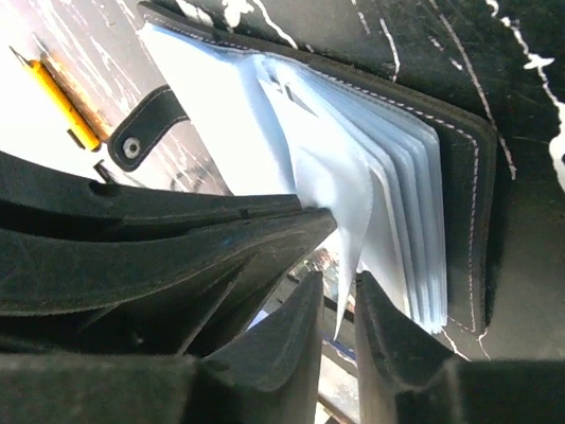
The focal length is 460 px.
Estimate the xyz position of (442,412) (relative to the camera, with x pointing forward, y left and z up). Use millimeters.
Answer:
(42, -15, -19)

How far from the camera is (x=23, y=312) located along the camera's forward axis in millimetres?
102

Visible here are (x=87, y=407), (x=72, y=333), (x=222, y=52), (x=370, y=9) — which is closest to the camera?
(x=87, y=407)

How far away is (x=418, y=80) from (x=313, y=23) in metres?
0.034

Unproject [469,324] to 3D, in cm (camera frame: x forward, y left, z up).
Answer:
(16.6, -7.1, -4.3)

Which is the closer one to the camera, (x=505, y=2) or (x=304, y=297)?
(x=505, y=2)

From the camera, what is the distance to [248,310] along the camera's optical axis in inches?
7.12

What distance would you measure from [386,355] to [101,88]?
35.3cm

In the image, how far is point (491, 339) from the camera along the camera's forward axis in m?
0.166

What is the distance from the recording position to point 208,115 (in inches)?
7.75

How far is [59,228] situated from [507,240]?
12.0 cm

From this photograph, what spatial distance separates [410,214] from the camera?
0.119 metres

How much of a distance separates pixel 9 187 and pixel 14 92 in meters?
0.644

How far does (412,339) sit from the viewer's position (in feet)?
0.278

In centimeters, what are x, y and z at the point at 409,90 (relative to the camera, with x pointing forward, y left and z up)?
(10.8, -3.1, 2.9)

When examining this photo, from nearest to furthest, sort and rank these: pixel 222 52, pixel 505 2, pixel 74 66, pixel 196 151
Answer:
pixel 505 2, pixel 222 52, pixel 196 151, pixel 74 66

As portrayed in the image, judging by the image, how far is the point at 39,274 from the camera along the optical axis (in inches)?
4.27

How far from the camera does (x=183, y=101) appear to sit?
207 millimetres

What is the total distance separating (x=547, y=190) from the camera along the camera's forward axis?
97 mm

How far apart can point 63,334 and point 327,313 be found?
245 mm

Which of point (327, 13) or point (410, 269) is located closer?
point (327, 13)

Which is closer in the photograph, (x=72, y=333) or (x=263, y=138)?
(x=72, y=333)
